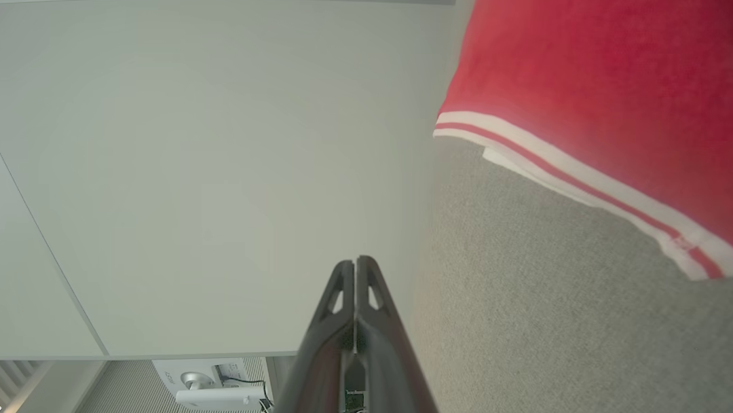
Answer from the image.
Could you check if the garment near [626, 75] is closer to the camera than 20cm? Yes
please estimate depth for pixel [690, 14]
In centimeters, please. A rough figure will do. Roughly 9cm
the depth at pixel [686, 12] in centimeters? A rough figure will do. Roughly 10cm
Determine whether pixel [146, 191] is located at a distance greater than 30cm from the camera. Yes
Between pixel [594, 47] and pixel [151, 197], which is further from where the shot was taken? Pixel [151, 197]
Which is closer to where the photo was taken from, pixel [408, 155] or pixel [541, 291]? Pixel [541, 291]
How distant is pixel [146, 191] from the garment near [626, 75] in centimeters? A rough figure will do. Roughly 89cm
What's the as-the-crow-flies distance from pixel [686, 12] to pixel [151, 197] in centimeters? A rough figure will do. Roughly 90cm
